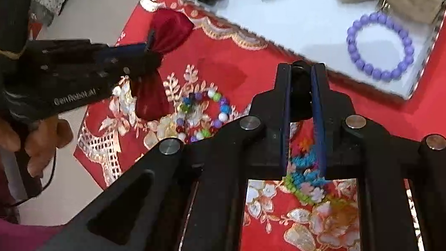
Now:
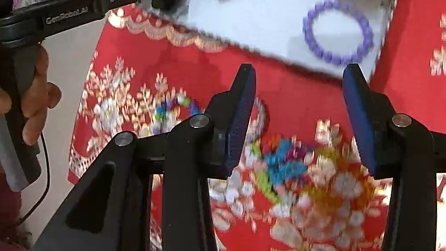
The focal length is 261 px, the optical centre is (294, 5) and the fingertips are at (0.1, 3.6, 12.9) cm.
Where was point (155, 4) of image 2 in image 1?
out of view
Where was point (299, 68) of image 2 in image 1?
[343, 78]
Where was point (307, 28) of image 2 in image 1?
[351, 39]
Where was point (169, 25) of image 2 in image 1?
[206, 16]
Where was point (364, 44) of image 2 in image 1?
[405, 61]
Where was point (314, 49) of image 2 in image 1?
[356, 61]
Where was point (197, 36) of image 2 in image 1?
[237, 32]
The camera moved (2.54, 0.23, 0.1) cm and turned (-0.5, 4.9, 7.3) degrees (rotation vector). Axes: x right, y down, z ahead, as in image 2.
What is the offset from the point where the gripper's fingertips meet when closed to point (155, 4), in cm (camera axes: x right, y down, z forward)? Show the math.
In image 1: out of view, so can't triangulate
Depth ≈ 30.8 cm
Right of the camera ≈ -18.4 cm
Down from the camera ≈ -0.2 cm
From the fingertips = (right, down, depth) − fingertips = (-18.4, -0.2, 30.8) − (0.1, 3.6, 12.9) = (-18.5, -3.8, 17.9) cm
Between the fingers? no
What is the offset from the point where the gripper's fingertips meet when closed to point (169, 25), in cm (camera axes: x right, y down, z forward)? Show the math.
In image 1: (206, 16)
Lens distortion: too large to triangulate
Depth ≈ 32.2 cm
Right of the camera ≈ -17.0 cm
Down from the camera ≈ 2.7 cm
From the fingertips = (right, down, depth) − fingertips = (-17.0, 2.7, 32.2) − (0.1, 3.6, 12.9) = (-17.1, -0.9, 19.3) cm
Between the fingers? no
